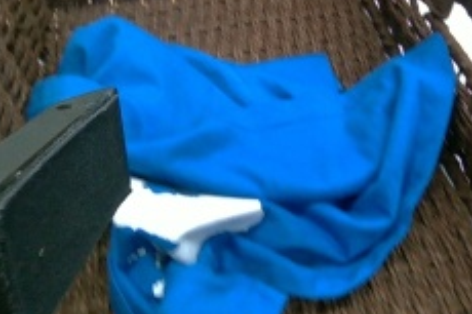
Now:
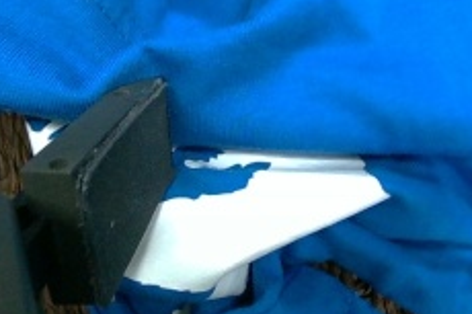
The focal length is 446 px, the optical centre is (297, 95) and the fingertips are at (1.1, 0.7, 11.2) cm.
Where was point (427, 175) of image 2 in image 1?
[290, 208]
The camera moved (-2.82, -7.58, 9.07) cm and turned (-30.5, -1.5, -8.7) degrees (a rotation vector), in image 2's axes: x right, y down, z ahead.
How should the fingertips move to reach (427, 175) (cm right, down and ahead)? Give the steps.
In image 1: (290, 208)
Lens distortion: small
Without the rotation = (290, 208) rotated by (30.5, 1.5, 8.7) degrees = (303, -36)
Parallax in y = -36 - 175 = -211 px
Pixels from centre = -36 - 95 = -131 px
Depth = (focal length * move down - pixels from centre * move ahead) / parallax = (446 * (-7.58) - (-131) * 9.07) / (-211) = (-3380.68 - (-1188.17)) / (-211) = -2192.51 / (-211) = 10.4 cm
Right of the camera = (x - centre x) * depth / focal length = (427 - 297) * 10.4 / 446 = 3.0 cm
Down from the camera = (y - centre y) * depth / focal length = (175 - 95) * 10.4 / 446 = 1.9 cm
Offset = (right, down, depth) - fingertips = (3.0, 1.9, 10.4) - (1.1, 0.7, 11.2) = (1.9, 1.2, -0.8) cm
Between the fingers? yes
